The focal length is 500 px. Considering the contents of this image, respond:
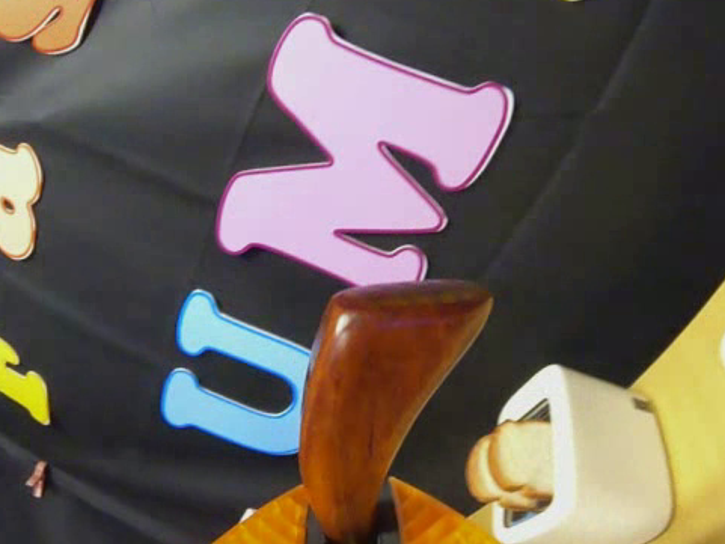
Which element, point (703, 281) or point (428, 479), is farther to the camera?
point (428, 479)

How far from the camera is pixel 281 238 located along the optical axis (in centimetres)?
65.1

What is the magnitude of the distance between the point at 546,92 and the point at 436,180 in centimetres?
18.4

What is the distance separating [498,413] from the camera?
0.71 m

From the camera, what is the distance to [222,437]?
2.861 feet

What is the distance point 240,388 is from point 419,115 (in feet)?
1.83

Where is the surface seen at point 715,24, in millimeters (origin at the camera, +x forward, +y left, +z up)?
(417, -455, 354)

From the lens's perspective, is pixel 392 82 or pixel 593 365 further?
pixel 593 365

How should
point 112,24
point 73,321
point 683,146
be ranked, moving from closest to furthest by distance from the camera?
point 683,146 < point 112,24 < point 73,321

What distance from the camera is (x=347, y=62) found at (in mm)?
537

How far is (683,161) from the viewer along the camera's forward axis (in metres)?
0.51

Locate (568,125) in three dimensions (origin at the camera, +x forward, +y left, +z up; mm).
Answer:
(522, -249, 197)

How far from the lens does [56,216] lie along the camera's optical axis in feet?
2.33

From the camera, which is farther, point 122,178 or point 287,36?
point 122,178

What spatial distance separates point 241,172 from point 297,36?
0.22 m

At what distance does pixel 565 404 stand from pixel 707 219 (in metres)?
0.35

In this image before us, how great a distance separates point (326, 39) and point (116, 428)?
0.92 m

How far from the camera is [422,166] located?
57.8 cm

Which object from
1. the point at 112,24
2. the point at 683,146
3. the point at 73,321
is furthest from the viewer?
the point at 73,321

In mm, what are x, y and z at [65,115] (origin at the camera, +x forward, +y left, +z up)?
(636, 474, 285)

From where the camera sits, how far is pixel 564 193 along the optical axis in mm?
559

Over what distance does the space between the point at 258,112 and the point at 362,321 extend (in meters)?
0.57

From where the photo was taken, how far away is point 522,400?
54.3 centimetres
